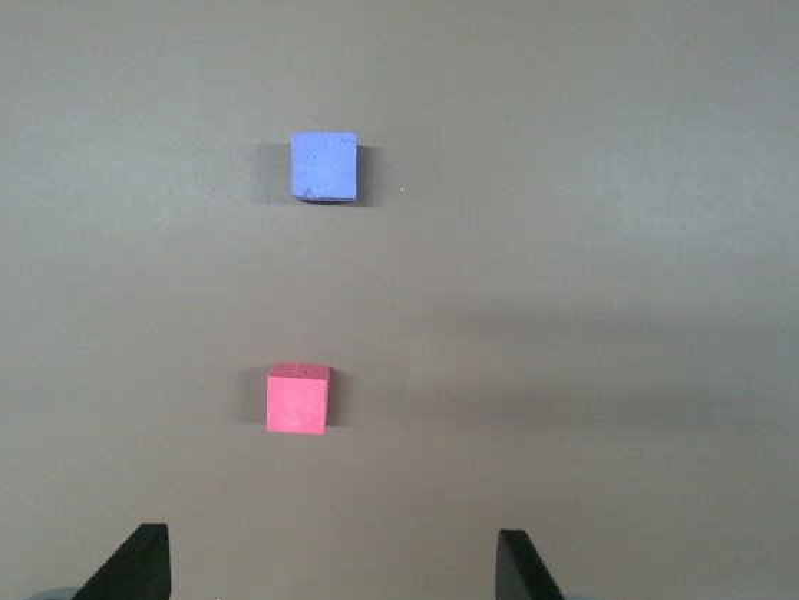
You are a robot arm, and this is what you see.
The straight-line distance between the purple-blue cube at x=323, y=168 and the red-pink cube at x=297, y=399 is 229 mm.
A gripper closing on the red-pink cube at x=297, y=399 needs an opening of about 63 mm.
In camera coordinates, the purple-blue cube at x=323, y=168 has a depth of 525 mm.
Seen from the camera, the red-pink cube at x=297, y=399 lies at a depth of 571 mm.
